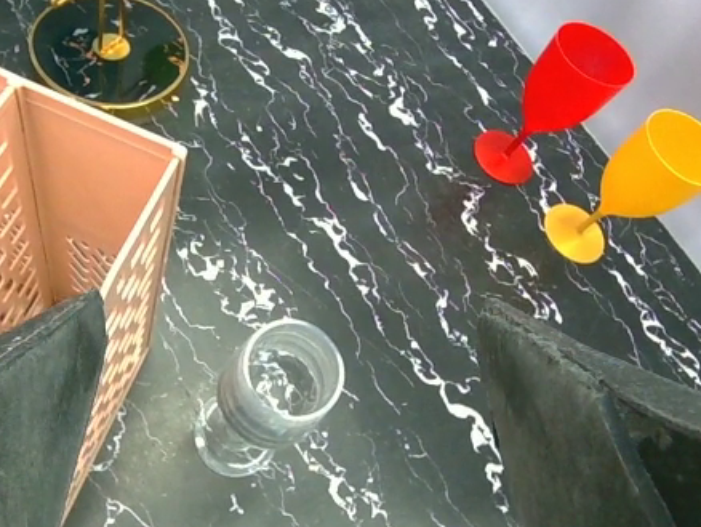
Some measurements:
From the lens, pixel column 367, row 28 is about 30.1 inches away.
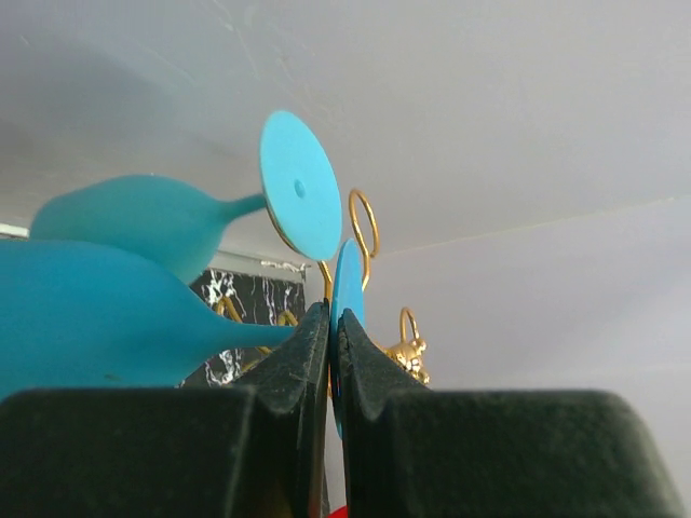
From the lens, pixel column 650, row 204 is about 25.6 inches away.
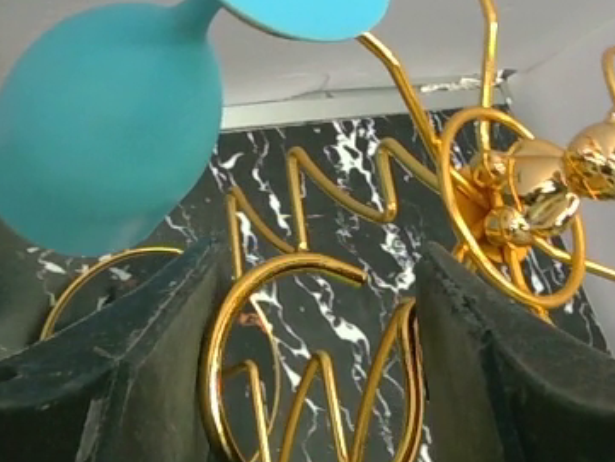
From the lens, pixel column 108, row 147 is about 8.6 inches away.
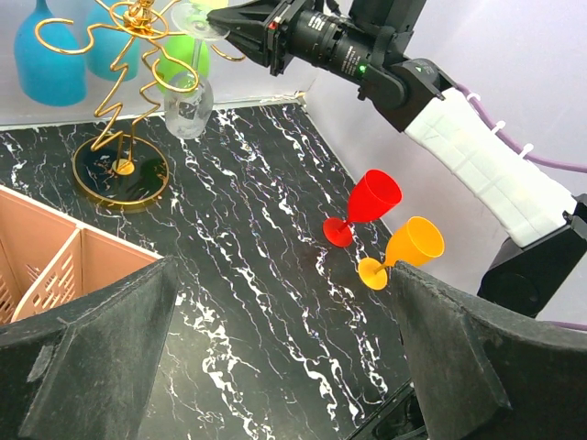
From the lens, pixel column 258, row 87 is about 35.9 inches away.
